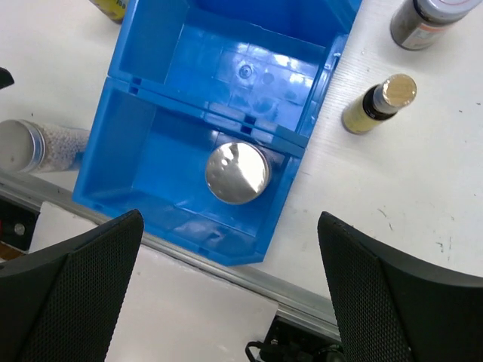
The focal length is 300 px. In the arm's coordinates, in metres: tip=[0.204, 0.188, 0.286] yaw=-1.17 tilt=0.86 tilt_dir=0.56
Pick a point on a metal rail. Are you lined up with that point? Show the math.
Metal rail: pixel (302, 302)
Going straight down, the gripper lands at: (259, 197)
Gap right in the picture ~ 0.047 m
Gap up in the picture ~ -0.164 m
Picture right, in the arm's axes = (cos(yaw), sin(yaw)) = (cos(-1.17), sin(-1.17)) = (0.390, -0.921)
Picture up, in the arm's axes = (-sin(yaw), cos(yaw)) = (0.921, 0.390)
Move = gap right * picture right + gap up * picture up = 0.047 * (0.390, -0.921) + (-0.164) * (0.921, 0.390) = (-0.133, -0.107) m
Target = tip + move = (0.204, 0.188) + (-0.133, -0.107) = (0.071, 0.081) m
Distance to move = sqrt((-0.133)**2 + (-0.107)**2) = 0.171 m
Lined up (within 0.02 m)? 0.171 >= 0.02, so no
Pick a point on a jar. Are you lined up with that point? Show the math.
Jar: pixel (430, 19)
Going straight down, the gripper lands at: (259, 197)
Gap right in the picture ~ 0.171 m
Gap up in the picture ~ 0.185 m
Picture right, in the arm's axes = (cos(yaw), sin(yaw)) = (cos(-1.17), sin(-1.17)) = (0.390, -0.921)
Picture up, in the arm's axes = (-sin(yaw), cos(yaw)) = (0.921, 0.390)
Move = gap right * picture right + gap up * picture up = 0.171 * (0.390, -0.921) + 0.185 * (0.921, 0.390) = (0.237, -0.085) m
Target = tip + move = (0.204, 0.188) + (0.237, -0.085) = (0.441, 0.103) m
Distance to move = sqrt(0.237**2 + (-0.085)**2) = 0.252 m
Lined up (within 0.02 m)? 0.252 >= 0.02, so no
